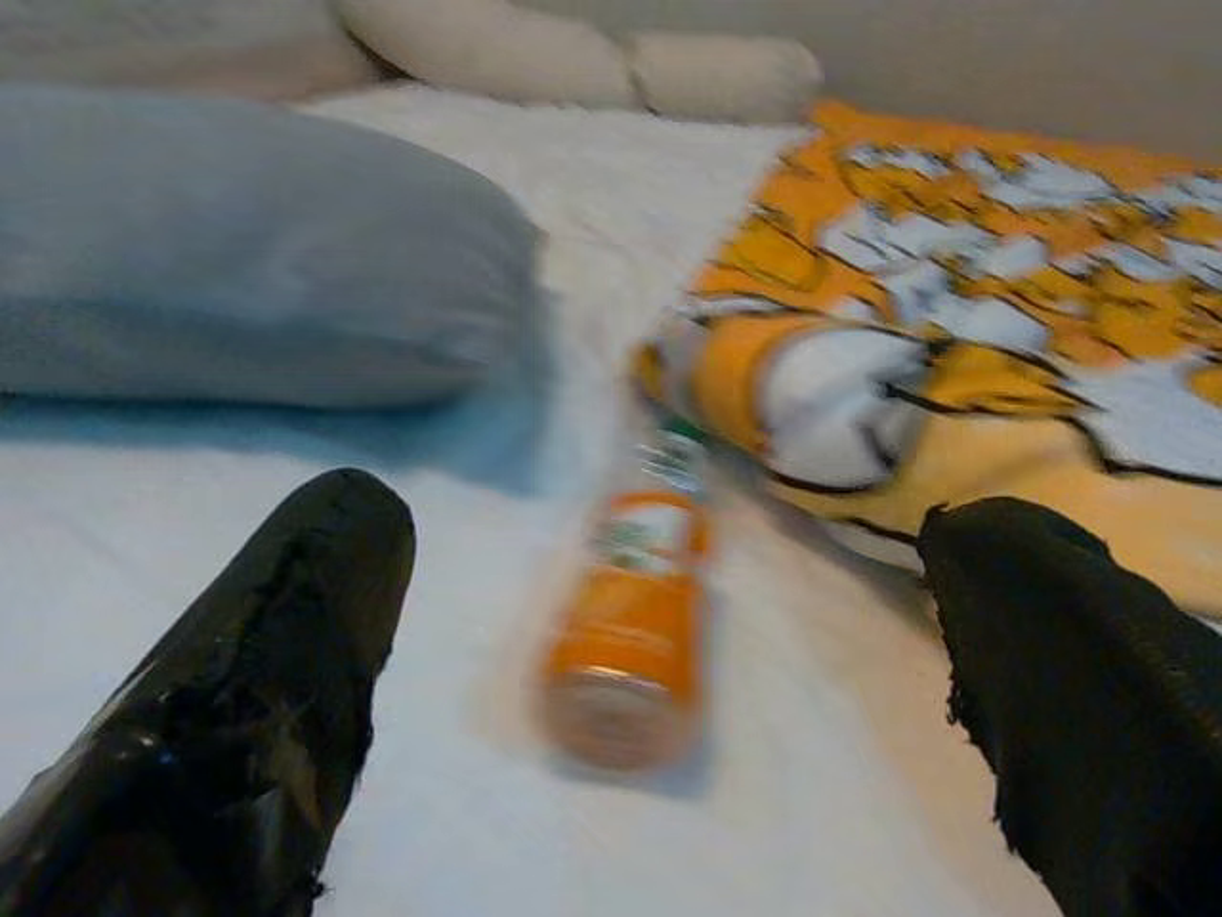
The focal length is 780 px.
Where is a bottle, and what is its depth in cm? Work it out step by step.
Pixel: (631, 610)
Edges: (616, 770), (631, 492)
Span in the image = sqrt((631 - 616)^2 + (770 - 492)^2) = 278 px
Actual span ≈ 10.6 cm
Depth = focal length * actual span / span in the image = 780 * 10.6 / 278 = 29.7 cm
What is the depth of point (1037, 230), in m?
0.699
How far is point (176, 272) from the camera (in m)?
0.348
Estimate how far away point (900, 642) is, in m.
0.328
